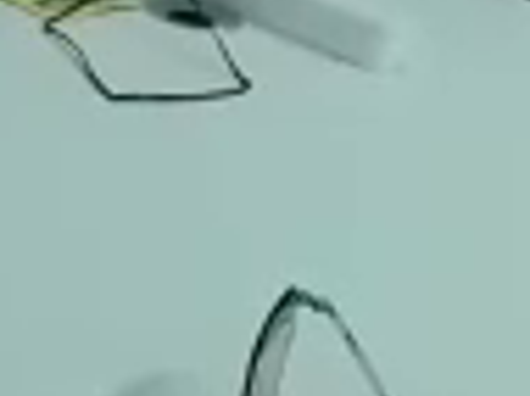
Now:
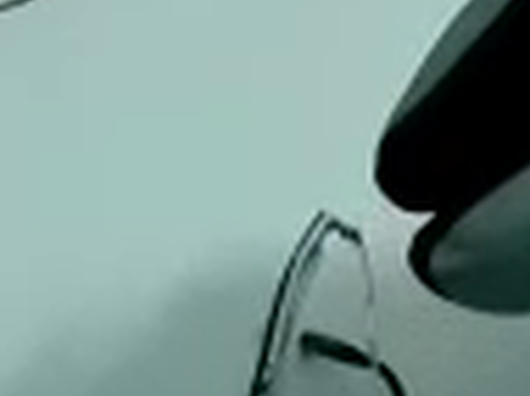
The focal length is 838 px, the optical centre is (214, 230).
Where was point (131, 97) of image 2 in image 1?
[350, 224]
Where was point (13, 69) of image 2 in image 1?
[210, 158]
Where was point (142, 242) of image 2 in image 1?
[375, 388]
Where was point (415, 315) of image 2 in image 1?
out of view
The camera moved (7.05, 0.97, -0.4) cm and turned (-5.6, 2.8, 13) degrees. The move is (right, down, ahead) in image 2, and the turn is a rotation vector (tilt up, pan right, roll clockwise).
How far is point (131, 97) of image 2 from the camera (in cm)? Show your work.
Match in image 1: (350, 224)
Lens distortion: small
Without the rotation = (350, 224) rotated by (5.6, -2.8, -13) degrees = (295, 117)
Parallax in x = 295 − 131 = 164 px
Pixels from centre = 295 − 214 = 81 px
Depth = (focal length × move right − pixels from centre × move ahead) ÷ parallax = (838 × 7.05 − 81 × (-0.4)) ÷ 164 = (5907.9 − (-32.4)) ÷ 164 = 5940.3 ÷ 164 = 36.2 cm
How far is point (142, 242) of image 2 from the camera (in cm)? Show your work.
Match in image 1: (375, 388)
Lens distortion: small
Without the rotation = (375, 388) rotated by (5.6, -2.8, -13) degrees = (353, 269)
Parallax in x = 353 − 142 = 211 px
Pixels from centre = 353 − 214 = 139 px
Depth = (focal length × move right − pixels from centre × move ahead) ÷ parallax = (838 × 7.05 − 139 × (-0.4)) ÷ 211 = (5907.9 − (-55.6)) ÷ 211 = 5963.5 ÷ 211 = 28.3 cm
